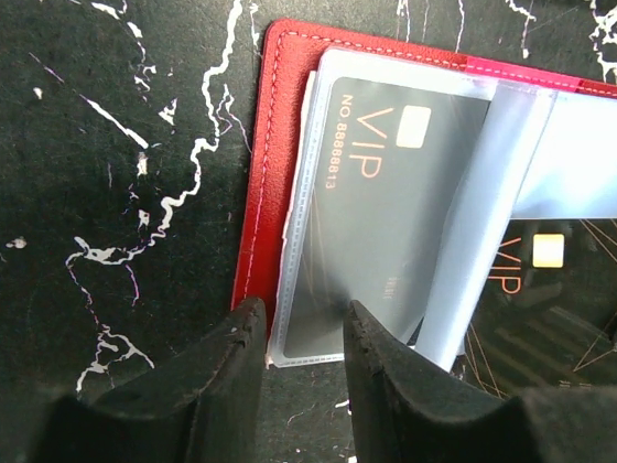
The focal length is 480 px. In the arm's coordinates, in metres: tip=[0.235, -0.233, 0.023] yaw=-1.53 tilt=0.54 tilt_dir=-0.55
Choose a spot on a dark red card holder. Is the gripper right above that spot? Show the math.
Dark red card holder: at (275, 147)
Spot straight below the gripper: (301, 306)
Error right in the image: about -0.006 m
Error up in the image: about 0.049 m
Image right, in the arm's axes = (cos(yaw), sin(yaw)) = (cos(-1.53), sin(-1.53)) = (0.041, -0.999)
Image up, in the arm's axes = (-sin(yaw), cos(yaw)) = (0.999, 0.041)
Move = error right * image right + error up * image up = -0.006 * (0.041, -0.999) + 0.049 * (0.999, 0.041) = (0.049, 0.008) m
New position = tip + move = (0.235, -0.233) + (0.049, 0.008) = (0.284, -0.225) m
Length of the move = sqrt(0.049^2 + 0.008^2) = 0.050 m
Lined up (within 0.02 m)? 0.050 >= 0.02, so no
